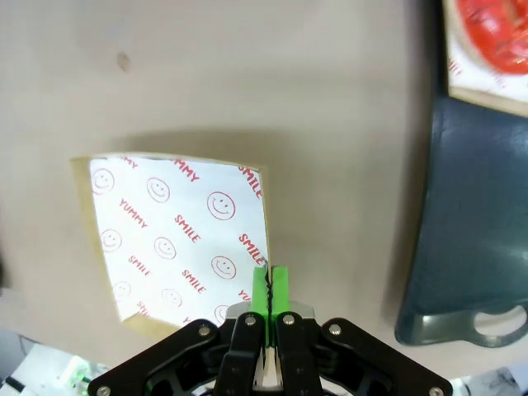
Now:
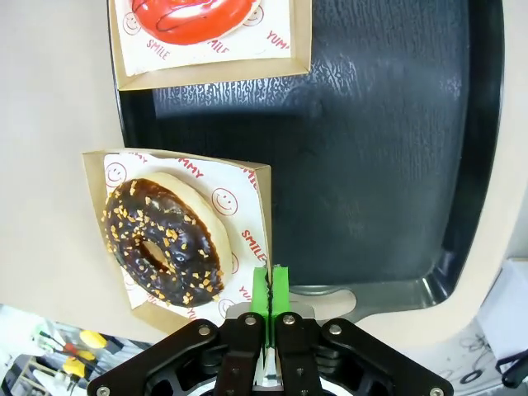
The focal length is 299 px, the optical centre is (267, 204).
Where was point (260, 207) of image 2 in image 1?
moved
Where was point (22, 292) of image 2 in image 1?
[106, 341]
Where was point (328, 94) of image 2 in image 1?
out of view
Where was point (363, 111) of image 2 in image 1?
out of view
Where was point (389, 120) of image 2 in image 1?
out of view
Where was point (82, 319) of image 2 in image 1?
hidden
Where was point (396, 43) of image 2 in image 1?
out of view
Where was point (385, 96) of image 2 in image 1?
out of view
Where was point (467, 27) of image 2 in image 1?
out of view
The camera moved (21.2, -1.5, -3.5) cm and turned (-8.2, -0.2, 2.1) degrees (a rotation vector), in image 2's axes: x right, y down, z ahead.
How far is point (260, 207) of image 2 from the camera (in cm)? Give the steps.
Match in image 1: it moved, so can't triangulate
Depth ≈ 14.1 cm
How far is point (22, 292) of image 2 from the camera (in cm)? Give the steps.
Match in image 1: (106, 341)
Lens distortion: too large to triangulate
Depth ≈ 35.7 cm
